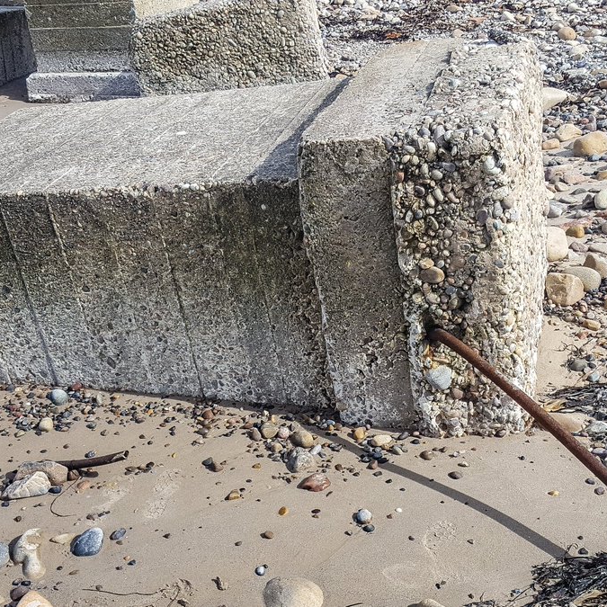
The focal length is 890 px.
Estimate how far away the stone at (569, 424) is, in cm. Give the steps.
Endpoints: (553, 418), (585, 419)
Actual size ≈ 11.7 cm
Size in the image = sqrt((585 - 553)^2 + (419 - 418)^2) = 32 px
Depth = focal length * actual size / size in the image = 890 * 11.7 / 32 = 325.4 cm
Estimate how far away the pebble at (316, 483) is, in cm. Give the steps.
Endpoints: (298, 484), (330, 484)
Actual size ≈ 11.2 cm
Size in the image = 330 - 298 = 32 px
Depth = focal length * actual size / size in the image = 890 * 11.2 / 32 = 311.5 cm
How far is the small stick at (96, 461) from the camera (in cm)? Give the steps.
Endpoints: (58, 463), (128, 453)
Actual size ≈ 26.4 cm
Size in the image = sqrt((128 - 58)^2 + (463 - 453)^2) = 71 px
Depth = focal length * actual size / size in the image = 890 * 26.4 / 71 = 330.9 cm
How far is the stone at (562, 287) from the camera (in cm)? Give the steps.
Endpoints: (545, 289), (584, 289)
Actual size ≈ 18.1 cm
Size in the image = 584 - 545 = 39 px
Depth = focal length * actual size / size in the image = 890 * 18.1 / 39 = 413.1 cm
